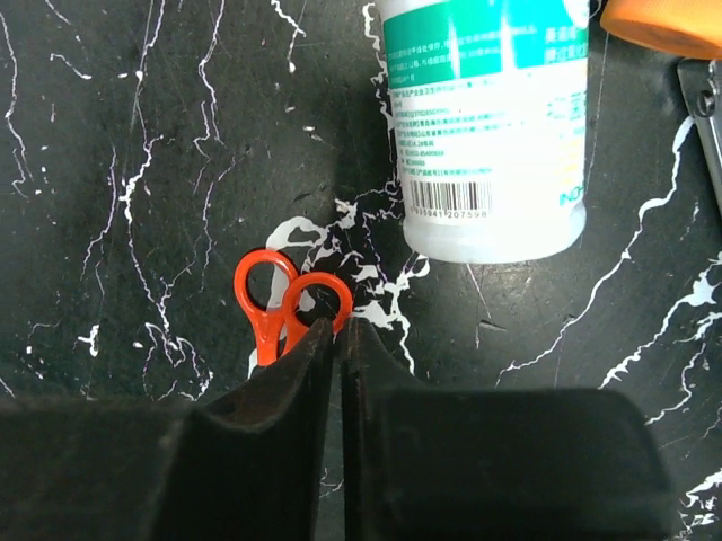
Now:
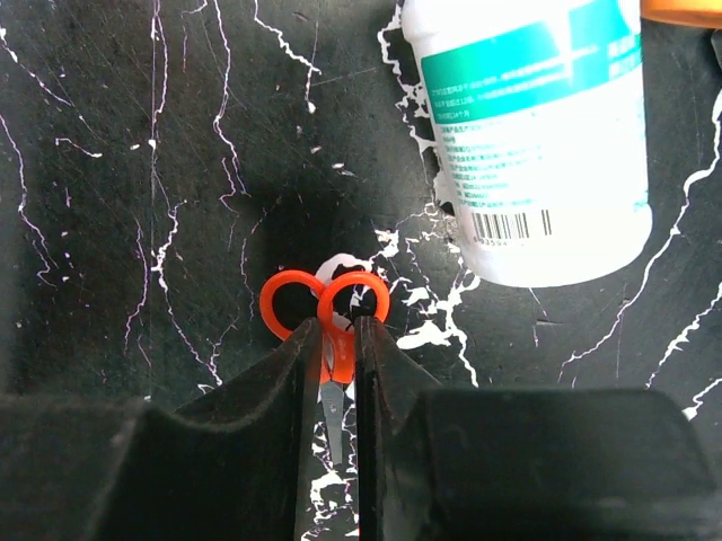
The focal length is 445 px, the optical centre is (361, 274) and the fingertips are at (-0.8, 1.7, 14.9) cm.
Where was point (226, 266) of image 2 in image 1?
[189, 208]
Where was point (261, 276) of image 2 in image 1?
[221, 226]
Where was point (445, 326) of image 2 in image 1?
[389, 309]
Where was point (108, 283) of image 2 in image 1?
[77, 204]
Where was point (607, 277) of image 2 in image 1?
[554, 289]
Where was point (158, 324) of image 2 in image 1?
[117, 254]
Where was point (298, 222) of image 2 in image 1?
[264, 178]
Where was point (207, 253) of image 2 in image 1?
[173, 191]
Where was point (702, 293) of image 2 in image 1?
[646, 324]
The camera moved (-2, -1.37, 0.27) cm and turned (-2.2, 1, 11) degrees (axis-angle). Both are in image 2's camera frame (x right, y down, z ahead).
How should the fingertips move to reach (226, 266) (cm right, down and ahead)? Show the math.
Same point in image 1: (189, 208)
Lens distortion: small
Corrected for the turn = (189, 208) rotated by (2.2, -1, -11) degrees = (168, 225)
Disparity in x = 168 - 226 = -58 px
Pixels from centre = 168 - 361 = -193 px
Depth = (focal length * move right - pixels from centre * move ahead) / disparity = (445 * (-2) - (-193) * 0.27) / (-58) = (-890 - (-52.11)) / (-58) = -837.89 / (-58) = 14.4 cm
Right of the camera = (x - centre x) * depth / focal length = (226 - 361) * 14.4 / 445 = -4.4 cm
Down from the camera = (y - centre y) * depth / focal length = (266 - 274) * 14.4 / 445 = -0.3 cm
Offset = (right, down, depth) - fingertips = (-4.4, -0.3, 14.4) - (-0.8, 1.7, 14.9) = (-3.6, -2.0, -0.5) cm
Between the fingers? maybe
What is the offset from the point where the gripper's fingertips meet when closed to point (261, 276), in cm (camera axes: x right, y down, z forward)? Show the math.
Same point in image 1: (221, 226)
Lens distortion: small
Corrected for the turn = (221, 226) rotated by (2.2, -1, -11) degrees = (204, 237)
Disparity in x = 204 - 261 = -57 px
Pixels from centre = 204 - 361 = -157 px
Depth = (focal length * move right - pixels from centre * move ahead) / disparity = (445 * (-2) - (-157) * 0.27) / (-57) = (-890 - (-42.39)) / (-57) = -847.61 / (-57) = 14.9 cm
Right of the camera = (x - centre x) * depth / focal length = (261 - 361) * 14.9 / 445 = -3.3 cm
Down from the camera = (y - centre y) * depth / focal length = (276 - 274) * 14.9 / 445 = 0.1 cm
Offset = (right, down, depth) - fingertips = (-3.3, 0.1, 14.9) - (-0.8, 1.7, 14.9) = (-2.5, -1.6, 0.0) cm
Between the fingers? maybe
